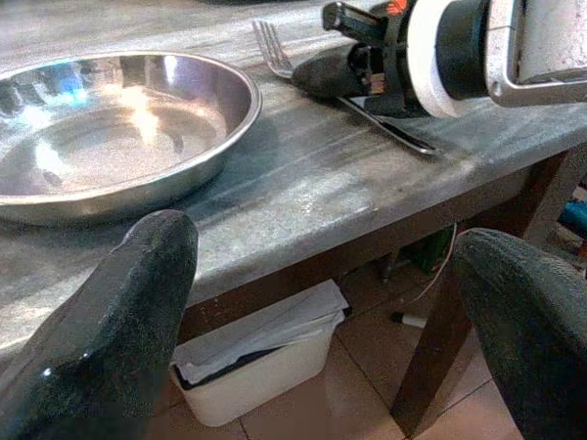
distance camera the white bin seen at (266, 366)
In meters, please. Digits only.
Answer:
0.724
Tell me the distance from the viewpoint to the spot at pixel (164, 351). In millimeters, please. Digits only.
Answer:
80
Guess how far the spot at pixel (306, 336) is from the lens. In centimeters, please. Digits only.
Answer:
72.3
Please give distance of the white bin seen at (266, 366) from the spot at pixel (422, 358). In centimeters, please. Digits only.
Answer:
27.3
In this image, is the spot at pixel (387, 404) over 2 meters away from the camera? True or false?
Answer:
False
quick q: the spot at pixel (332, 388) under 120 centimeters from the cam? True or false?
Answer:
True
